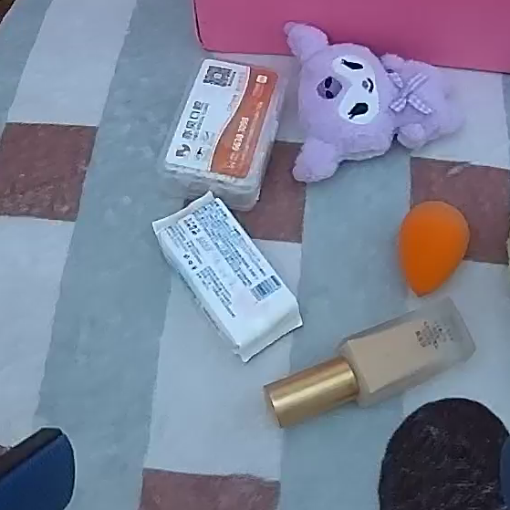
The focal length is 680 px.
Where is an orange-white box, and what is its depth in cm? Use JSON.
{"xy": [225, 135], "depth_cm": 38.6}
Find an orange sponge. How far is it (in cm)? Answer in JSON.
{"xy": [431, 246], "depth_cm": 37.0}
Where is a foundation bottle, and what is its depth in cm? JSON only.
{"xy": [371, 365], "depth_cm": 34.0}
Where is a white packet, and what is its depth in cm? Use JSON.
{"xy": [225, 276], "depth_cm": 36.5}
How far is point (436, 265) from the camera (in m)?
0.37
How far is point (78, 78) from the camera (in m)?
0.44
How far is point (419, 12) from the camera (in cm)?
39.9
